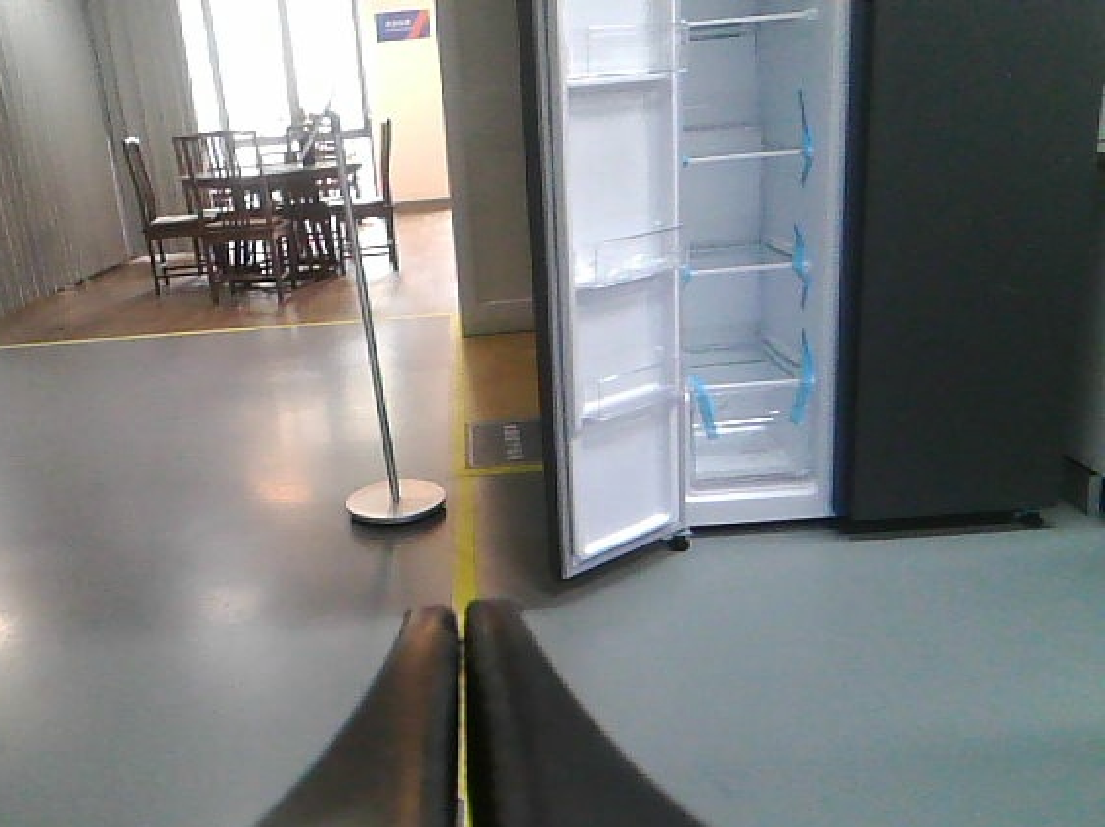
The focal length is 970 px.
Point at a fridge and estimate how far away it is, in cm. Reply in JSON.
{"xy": [724, 219], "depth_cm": 255.9}
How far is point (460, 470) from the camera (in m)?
2.888
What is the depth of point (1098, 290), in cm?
215.7
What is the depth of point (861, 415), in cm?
214.9
